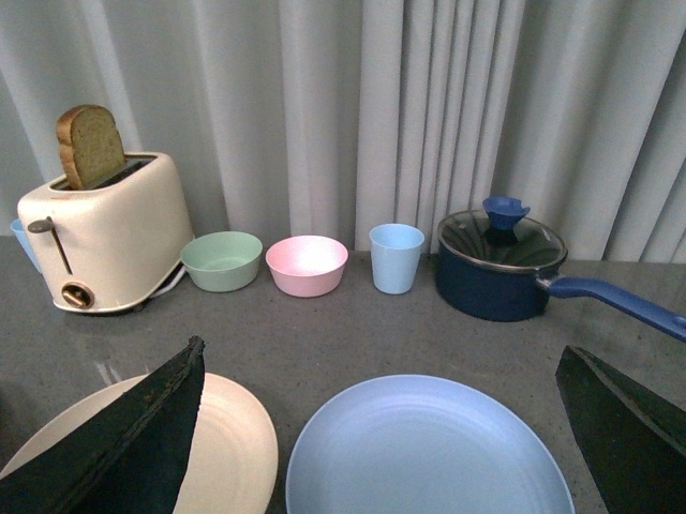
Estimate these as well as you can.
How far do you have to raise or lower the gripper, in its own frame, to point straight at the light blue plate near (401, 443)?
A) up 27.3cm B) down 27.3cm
B
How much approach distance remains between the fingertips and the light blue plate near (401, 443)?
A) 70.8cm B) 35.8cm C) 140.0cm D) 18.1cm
D
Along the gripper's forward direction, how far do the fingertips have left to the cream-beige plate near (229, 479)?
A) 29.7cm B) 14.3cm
B
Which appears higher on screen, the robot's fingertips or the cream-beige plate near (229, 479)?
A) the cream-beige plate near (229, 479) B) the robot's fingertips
B
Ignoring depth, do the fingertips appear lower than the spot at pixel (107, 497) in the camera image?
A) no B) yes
A
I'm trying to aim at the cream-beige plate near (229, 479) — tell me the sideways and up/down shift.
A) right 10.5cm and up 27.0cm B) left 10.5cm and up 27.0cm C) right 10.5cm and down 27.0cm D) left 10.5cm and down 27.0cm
D
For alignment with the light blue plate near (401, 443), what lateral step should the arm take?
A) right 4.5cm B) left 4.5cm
A
